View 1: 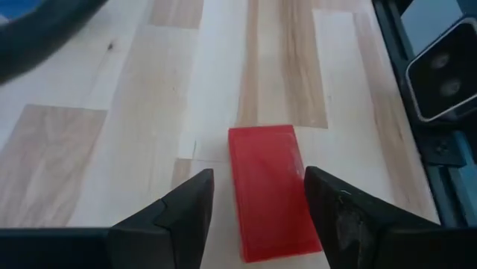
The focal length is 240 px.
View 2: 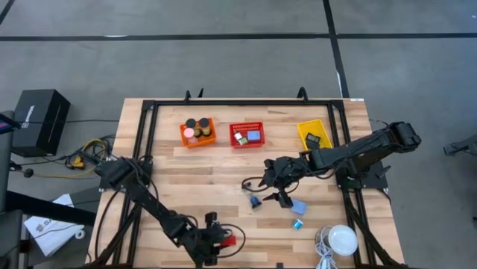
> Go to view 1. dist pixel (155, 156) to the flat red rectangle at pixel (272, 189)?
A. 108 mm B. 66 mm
B. 66 mm
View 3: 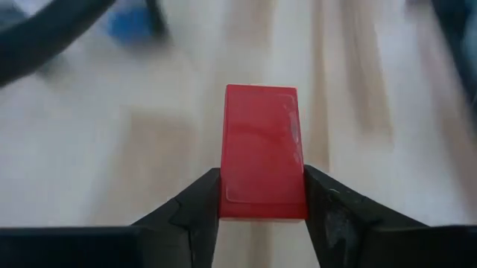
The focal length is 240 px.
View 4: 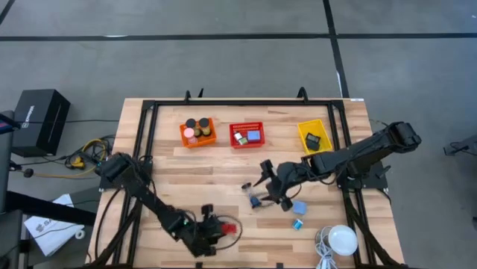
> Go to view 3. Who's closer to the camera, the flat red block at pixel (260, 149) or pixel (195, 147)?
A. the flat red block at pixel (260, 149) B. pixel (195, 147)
A. the flat red block at pixel (260, 149)
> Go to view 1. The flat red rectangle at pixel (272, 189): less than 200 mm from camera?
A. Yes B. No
A. Yes
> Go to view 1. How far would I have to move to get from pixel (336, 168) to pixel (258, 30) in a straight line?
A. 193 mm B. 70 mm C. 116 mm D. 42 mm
C. 116 mm
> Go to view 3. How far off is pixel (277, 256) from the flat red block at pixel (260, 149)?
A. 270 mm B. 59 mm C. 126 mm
B. 59 mm
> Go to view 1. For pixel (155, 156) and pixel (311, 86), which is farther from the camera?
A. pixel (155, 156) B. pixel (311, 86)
B. pixel (311, 86)
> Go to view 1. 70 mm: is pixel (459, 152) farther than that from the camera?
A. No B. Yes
B. Yes
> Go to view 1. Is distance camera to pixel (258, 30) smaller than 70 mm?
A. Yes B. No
B. No
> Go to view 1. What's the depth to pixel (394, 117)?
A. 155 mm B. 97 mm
A. 155 mm
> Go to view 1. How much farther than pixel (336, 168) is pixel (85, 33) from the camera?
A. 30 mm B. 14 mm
A. 30 mm
